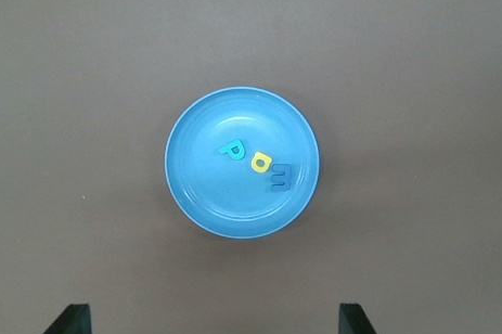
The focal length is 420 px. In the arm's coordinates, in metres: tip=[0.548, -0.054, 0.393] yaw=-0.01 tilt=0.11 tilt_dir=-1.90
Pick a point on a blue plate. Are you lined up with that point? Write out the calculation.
Blue plate: at (243, 152)
Going straight down, the gripper lands at: (245, 145)
Error right in the image ≈ -0.002 m
Error up in the image ≈ -0.008 m
Image right, in the arm's axes = (cos(yaw), sin(yaw)) = (cos(-0.01), sin(-0.01)) = (1.000, -0.010)
Image up, in the arm's axes = (-sin(yaw), cos(yaw)) = (0.010, 1.000)
Move = error right × image right + error up × image up = -0.002 × (1.000, -0.010) + (-0.008) × (0.010, 1.000) = (-0.002, -0.008) m
Target = tip + move = (0.548, -0.054) + (-0.002, -0.008) = (0.546, -0.062) m
Distance to move = √((-0.002)² + (-0.008)²) = 0.008 m
Lined up (within 0.02 m)? 0.008 < 0.02, so yes
